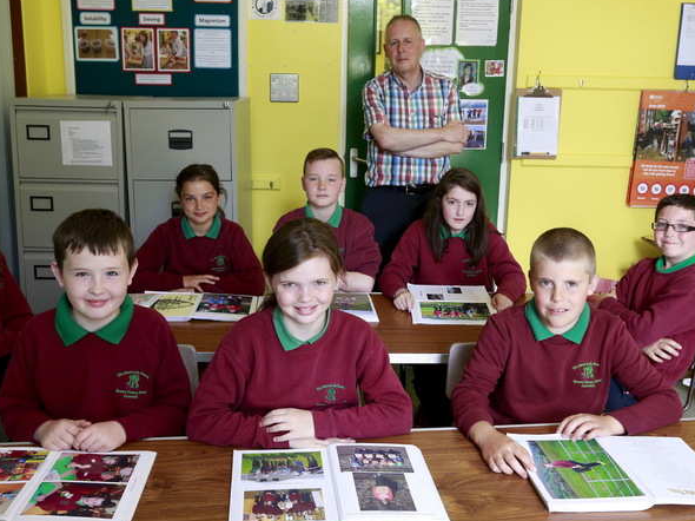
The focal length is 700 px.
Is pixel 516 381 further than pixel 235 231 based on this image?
No

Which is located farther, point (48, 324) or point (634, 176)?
point (634, 176)

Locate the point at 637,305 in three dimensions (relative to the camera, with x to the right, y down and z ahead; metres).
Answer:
(1.05, 0.16, 2.53)

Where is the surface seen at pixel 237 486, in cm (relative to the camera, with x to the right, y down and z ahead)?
(-20, 41, 129)

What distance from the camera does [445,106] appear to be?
3.56 meters

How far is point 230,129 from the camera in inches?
146

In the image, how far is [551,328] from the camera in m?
1.78

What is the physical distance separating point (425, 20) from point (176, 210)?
1877 mm

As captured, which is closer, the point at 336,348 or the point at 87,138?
the point at 336,348

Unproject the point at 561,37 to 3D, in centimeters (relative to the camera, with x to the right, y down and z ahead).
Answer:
(128, -134, 416)

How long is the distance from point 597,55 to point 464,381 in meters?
3.11

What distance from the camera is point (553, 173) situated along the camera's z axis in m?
4.35

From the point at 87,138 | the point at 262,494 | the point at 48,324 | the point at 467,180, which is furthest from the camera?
the point at 87,138

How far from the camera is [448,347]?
2.09m

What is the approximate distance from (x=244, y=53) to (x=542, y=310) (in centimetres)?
296

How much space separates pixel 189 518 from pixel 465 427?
65 centimetres

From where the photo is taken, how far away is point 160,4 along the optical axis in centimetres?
409

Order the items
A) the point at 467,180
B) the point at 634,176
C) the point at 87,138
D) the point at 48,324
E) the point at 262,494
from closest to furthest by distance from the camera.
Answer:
the point at 262,494
the point at 48,324
the point at 467,180
the point at 87,138
the point at 634,176

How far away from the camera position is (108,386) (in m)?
1.69

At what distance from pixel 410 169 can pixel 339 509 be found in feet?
8.26

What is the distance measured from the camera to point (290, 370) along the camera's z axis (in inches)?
64.4

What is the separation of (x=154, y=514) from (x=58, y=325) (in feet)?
2.11

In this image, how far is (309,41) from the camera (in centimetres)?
413
